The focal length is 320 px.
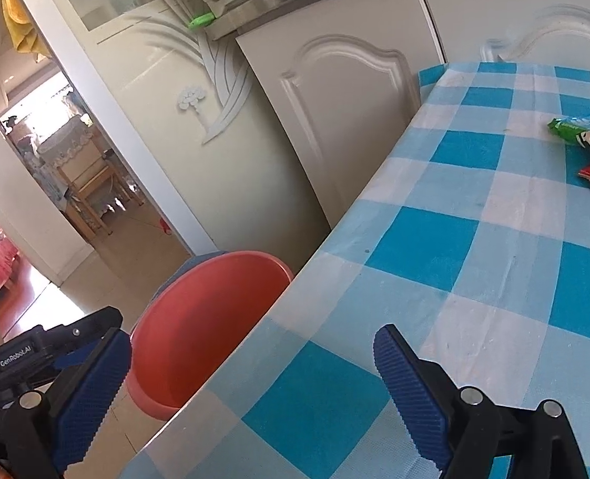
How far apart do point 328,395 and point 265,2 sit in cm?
58.2

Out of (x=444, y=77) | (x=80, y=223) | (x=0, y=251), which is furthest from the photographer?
(x=0, y=251)

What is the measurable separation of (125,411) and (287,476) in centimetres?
108.0

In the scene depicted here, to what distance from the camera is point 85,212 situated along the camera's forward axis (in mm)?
2214

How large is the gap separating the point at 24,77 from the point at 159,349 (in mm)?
5219

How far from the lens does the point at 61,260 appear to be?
2.046 m

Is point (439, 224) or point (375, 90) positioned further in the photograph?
point (375, 90)

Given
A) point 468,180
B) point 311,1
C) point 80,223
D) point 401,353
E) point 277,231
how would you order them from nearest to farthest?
point 401,353
point 468,180
point 311,1
point 277,231
point 80,223

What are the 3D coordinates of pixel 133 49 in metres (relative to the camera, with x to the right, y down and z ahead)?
(-0.318, -0.397, 0.522)

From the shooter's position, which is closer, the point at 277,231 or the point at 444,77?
the point at 444,77

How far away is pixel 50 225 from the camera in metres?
1.938

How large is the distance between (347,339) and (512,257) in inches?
4.08

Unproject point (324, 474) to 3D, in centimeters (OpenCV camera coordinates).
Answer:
(1.6, 10.0, 11.2)

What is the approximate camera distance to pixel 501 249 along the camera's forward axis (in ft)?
0.517

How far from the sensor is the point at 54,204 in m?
1.985

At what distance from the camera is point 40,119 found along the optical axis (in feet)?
10.164

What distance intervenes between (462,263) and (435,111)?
202mm

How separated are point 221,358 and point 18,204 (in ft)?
7.530

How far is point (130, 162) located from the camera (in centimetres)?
54.3

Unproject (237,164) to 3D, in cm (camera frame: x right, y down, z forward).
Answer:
(-13.4, -18.0, 75.3)

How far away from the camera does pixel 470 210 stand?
188mm

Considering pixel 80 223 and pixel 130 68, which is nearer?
pixel 130 68

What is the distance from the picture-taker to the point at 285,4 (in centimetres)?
45.2
